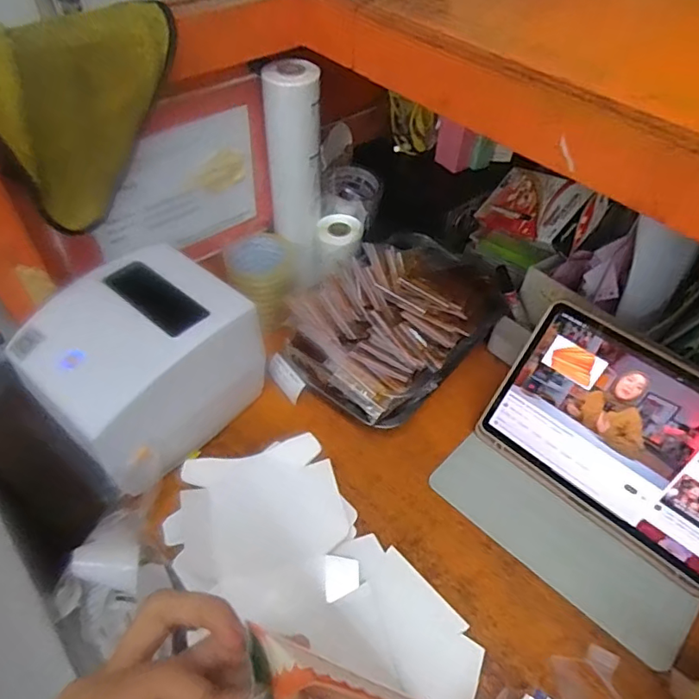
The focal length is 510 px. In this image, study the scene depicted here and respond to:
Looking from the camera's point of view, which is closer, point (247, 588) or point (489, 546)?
point (247, 588)

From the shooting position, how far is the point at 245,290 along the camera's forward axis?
0.706 metres

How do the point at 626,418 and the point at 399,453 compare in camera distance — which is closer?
the point at 626,418

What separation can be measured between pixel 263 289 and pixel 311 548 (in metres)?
0.354

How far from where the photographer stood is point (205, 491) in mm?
566

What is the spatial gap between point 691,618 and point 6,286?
76.4 cm

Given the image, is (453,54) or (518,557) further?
(518,557)

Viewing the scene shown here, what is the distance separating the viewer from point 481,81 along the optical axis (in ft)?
1.461

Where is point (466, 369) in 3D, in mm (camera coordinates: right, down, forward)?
(161, 30, 721)

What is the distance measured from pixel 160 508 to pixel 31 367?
0.668 ft

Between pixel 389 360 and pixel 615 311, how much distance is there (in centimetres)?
29.8

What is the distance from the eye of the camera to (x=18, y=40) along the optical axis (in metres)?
0.416

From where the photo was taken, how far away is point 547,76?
1.352ft

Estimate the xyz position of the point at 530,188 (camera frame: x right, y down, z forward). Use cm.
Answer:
(25.3, -22.5, 74.8)

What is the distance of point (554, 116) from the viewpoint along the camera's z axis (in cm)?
40.9

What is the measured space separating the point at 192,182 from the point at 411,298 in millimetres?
300

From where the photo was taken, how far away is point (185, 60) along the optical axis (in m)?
0.537

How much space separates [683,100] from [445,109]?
18.3cm

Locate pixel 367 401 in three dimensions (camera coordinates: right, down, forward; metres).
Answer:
(0.018, 0.058, 0.561)

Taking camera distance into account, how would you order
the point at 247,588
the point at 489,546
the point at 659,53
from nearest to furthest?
the point at 659,53 < the point at 247,588 < the point at 489,546

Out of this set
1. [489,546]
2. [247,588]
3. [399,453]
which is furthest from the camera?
[399,453]

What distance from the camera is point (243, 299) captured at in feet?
1.838

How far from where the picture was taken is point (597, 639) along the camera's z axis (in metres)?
0.511
